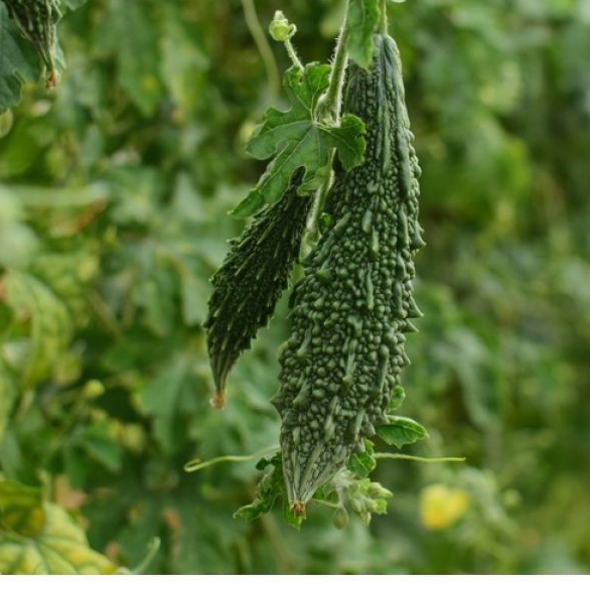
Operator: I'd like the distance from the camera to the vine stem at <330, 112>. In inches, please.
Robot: 28.6
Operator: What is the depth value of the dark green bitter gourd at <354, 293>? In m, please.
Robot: 0.718
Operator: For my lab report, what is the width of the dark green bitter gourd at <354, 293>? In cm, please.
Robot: 5.3
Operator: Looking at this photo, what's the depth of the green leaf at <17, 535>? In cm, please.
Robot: 87.9
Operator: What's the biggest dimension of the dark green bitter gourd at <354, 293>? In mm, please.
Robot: 211
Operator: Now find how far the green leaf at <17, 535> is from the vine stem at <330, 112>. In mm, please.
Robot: 308
